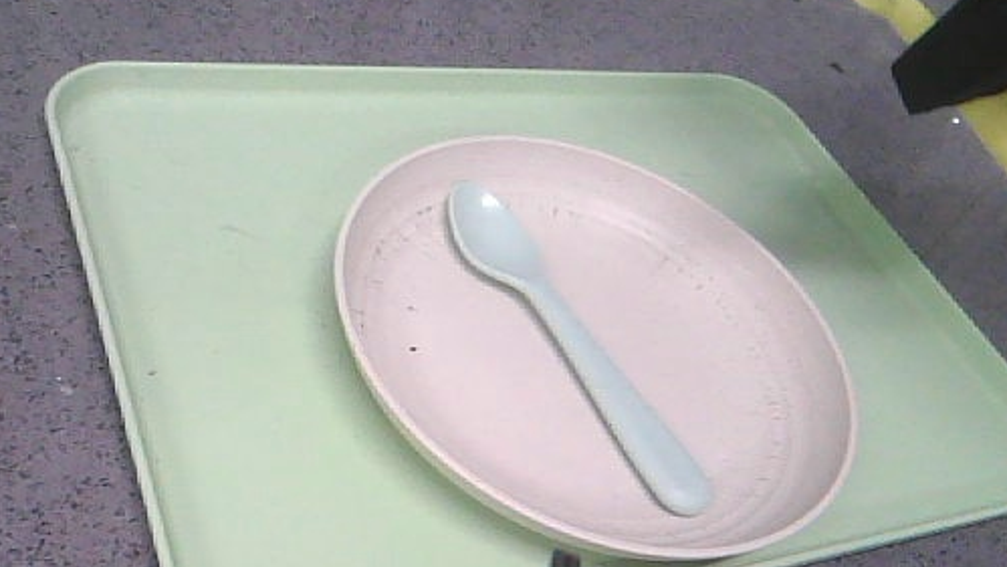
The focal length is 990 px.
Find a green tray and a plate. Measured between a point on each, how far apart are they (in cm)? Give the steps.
Green tray: pixel (338, 559), depth ≈ 30.3 cm
Plate: pixel (697, 311), depth ≈ 41.0 cm
Gap across the image ≈ 16.9 cm
Depth gap = 41.0 - 30.3 = 10.7 cm
Distance = sqrt(gap across the image^2 + depth gap^2) = sqrt(16.9^2 + 10.7^2) = 20.0 cm
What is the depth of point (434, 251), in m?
0.392
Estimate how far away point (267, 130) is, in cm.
41.8
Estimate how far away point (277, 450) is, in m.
0.321
